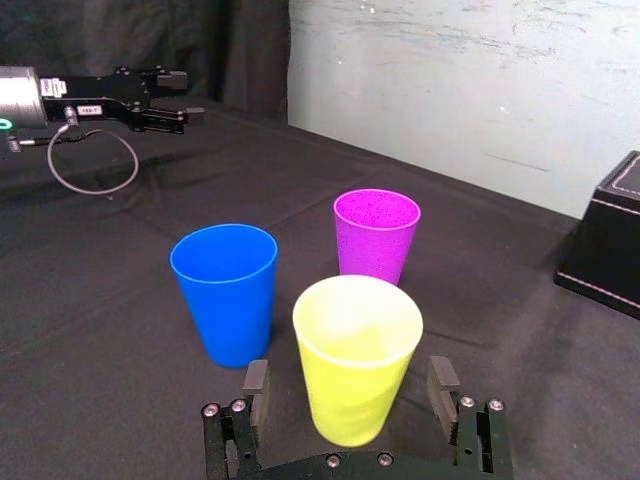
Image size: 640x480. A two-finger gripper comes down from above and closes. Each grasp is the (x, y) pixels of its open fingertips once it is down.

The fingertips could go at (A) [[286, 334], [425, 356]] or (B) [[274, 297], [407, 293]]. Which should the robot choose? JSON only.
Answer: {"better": "A", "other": "slips"}

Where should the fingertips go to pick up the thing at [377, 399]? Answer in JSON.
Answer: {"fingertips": [[275, 344], [434, 364]]}

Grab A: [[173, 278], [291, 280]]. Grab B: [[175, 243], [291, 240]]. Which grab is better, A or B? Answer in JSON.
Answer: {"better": "A", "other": "misses"}

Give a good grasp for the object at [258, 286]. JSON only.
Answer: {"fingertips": [[161, 299], [294, 278]]}

